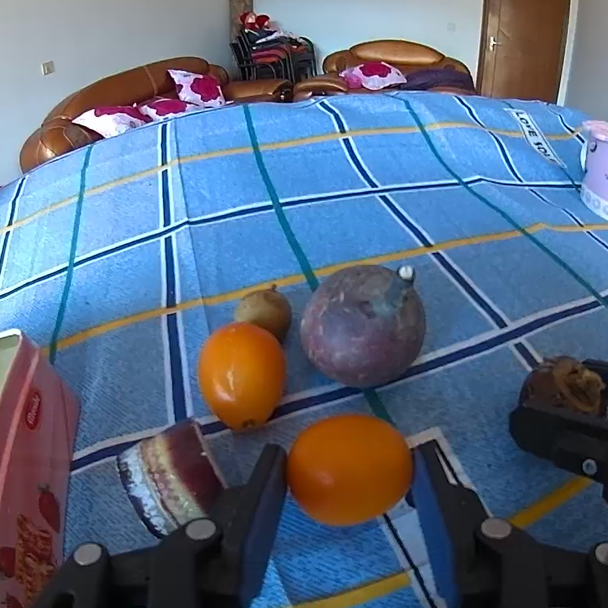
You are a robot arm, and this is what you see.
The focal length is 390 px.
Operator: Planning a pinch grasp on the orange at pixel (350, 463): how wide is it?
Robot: It's about 3.7cm across.
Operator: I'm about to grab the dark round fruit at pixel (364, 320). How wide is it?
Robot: That'd be about 4.7cm.
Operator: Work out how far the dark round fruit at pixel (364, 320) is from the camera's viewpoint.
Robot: Roughly 13.3cm from the viewpoint.
